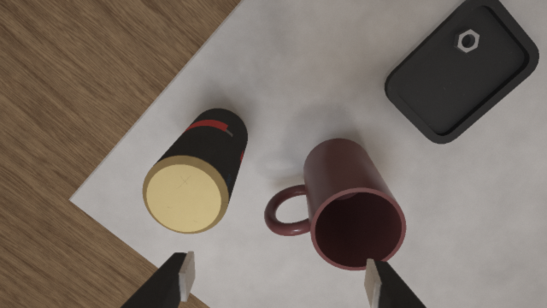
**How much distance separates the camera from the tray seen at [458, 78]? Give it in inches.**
Its depth is about 12.8 in.

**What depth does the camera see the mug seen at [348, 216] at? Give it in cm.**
The depth is 33.6 cm.

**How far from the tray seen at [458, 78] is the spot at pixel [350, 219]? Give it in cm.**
About 15.4 cm apart.

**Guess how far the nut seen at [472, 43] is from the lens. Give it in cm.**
About 31.0 cm from the camera.

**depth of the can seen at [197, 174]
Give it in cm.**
Close to 22.0 cm.

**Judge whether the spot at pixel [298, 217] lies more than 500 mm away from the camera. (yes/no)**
no

